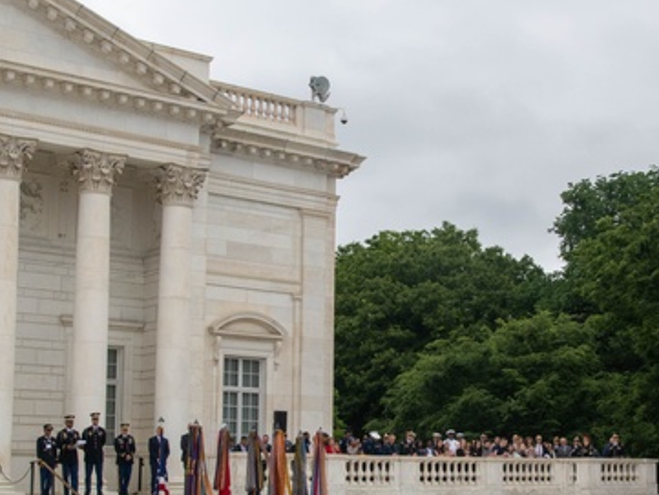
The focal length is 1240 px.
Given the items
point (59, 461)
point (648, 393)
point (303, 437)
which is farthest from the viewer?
point (648, 393)

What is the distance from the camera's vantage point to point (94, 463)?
30915mm

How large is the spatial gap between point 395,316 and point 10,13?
3526cm

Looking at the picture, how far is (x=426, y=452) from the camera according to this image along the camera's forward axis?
37.0 m

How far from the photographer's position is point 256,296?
38957 millimetres

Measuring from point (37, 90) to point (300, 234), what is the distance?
9795 millimetres

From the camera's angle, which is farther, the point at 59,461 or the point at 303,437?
the point at 59,461

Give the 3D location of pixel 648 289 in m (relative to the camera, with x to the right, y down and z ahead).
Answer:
(9.62, 1.25, 36.76)

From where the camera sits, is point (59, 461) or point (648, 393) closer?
point (59, 461)

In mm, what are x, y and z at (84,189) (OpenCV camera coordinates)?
(-6514, -1526, 34379)

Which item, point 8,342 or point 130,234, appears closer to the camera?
point 8,342

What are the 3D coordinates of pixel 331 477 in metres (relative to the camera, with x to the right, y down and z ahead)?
(0.06, 6.02, 32.30)

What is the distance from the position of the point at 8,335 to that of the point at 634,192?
43598 mm

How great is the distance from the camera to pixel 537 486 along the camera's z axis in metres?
36.4

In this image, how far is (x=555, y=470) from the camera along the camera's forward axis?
121 ft

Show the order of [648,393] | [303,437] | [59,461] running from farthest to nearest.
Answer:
[648,393] > [59,461] > [303,437]

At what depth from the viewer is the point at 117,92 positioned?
3454 centimetres

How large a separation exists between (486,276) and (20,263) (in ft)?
112

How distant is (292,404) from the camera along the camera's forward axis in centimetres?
3906

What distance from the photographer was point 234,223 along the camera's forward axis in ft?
127

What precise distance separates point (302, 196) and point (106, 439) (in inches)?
430

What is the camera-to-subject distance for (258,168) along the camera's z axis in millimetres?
39378

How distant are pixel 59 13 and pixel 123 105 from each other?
2863 millimetres
